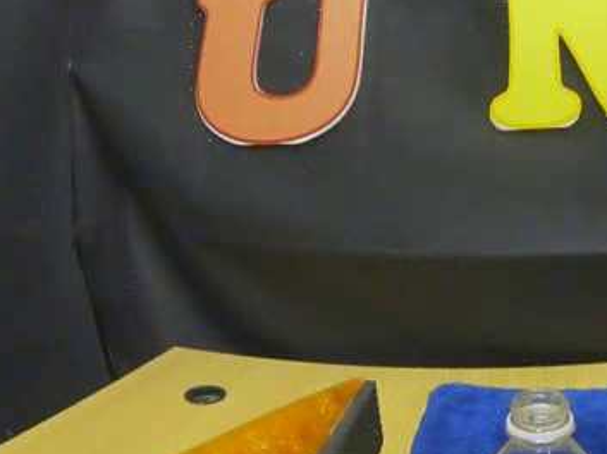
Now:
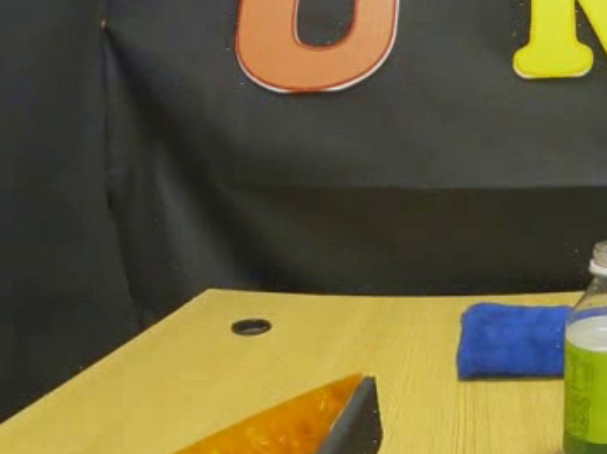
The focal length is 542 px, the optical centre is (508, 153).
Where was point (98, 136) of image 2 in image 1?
[66, 185]
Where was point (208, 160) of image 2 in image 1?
[172, 215]
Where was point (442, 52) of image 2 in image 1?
[413, 99]
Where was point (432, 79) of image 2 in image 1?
[402, 131]
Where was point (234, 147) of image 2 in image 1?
[196, 202]
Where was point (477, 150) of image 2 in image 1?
[449, 211]
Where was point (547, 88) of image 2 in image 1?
[529, 140]
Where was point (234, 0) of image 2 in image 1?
[195, 43]
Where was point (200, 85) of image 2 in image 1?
[161, 135]
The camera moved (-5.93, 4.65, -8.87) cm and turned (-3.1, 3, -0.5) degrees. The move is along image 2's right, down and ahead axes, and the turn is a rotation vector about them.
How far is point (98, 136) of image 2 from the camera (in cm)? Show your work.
Match in image 1: (66, 185)
Lens distortion: too large to triangulate
Depth ≈ 67.6 cm
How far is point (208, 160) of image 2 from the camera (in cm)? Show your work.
Match in image 1: (172, 215)
Lens distortion: too large to triangulate
Depth ≈ 71.7 cm
